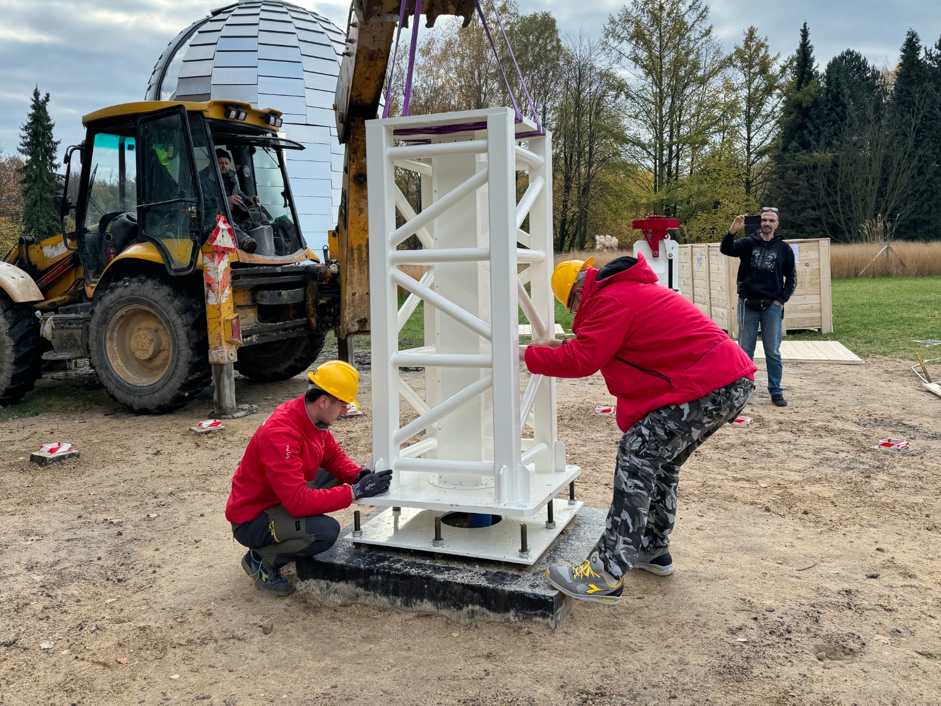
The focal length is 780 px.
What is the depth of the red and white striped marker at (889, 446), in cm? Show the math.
Edges: (874, 445), (910, 450)
Physical size across the view ≈ 28.5 cm
Size in the image = √((910 − 874)² + (450 − 445)²) = 36 px
Distance = focal length × physical size ÷ size in the image = 780 × 28.5 ÷ 36 = 617.5 cm
